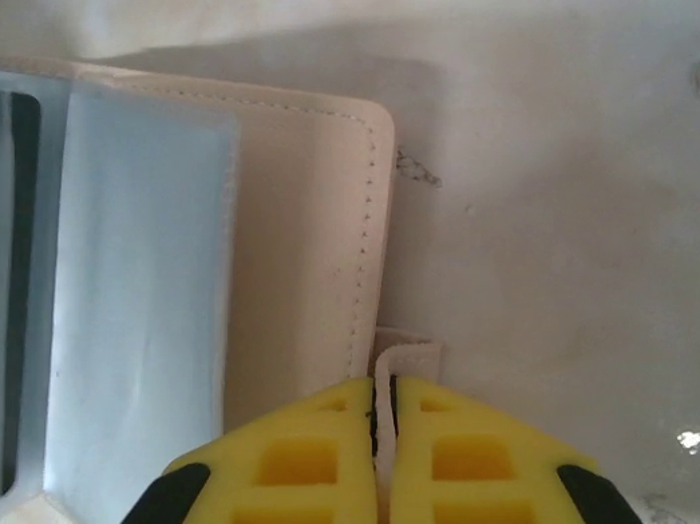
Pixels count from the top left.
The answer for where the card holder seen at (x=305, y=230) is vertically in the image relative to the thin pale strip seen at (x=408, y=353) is up.
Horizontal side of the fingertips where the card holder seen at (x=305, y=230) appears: left
